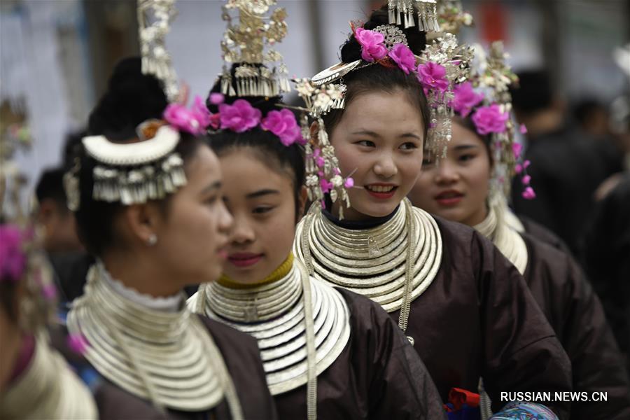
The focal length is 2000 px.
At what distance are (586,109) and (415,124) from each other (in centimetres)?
1688

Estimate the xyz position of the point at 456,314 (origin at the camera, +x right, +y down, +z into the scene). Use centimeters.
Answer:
(45, 33, 638)

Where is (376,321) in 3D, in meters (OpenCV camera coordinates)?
(0.17, 0.32, 5.65)

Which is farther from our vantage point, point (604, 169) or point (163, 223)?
point (604, 169)

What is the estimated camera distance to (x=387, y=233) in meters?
6.42

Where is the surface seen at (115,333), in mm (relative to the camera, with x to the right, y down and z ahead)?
(-436, 270, 4359)

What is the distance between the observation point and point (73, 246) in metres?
10.8

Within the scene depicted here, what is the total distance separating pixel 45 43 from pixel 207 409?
29.0 ft

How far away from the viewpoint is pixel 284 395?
527cm

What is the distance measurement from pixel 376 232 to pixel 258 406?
5.68 ft

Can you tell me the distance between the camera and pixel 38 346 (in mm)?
3957

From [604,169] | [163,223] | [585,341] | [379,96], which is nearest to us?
[163,223]

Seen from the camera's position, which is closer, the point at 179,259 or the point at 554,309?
the point at 179,259

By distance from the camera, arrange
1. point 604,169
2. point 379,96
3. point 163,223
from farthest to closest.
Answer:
point 604,169, point 379,96, point 163,223

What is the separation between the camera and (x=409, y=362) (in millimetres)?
5613

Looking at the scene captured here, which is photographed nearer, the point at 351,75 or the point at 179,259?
the point at 179,259

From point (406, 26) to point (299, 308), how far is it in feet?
4.43

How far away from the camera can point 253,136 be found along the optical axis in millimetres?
5176

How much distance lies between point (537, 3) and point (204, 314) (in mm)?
16918

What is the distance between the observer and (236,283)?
534 cm

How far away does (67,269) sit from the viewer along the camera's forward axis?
966 cm

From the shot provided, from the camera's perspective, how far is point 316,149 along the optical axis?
5742mm

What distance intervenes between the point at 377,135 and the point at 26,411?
2.50m
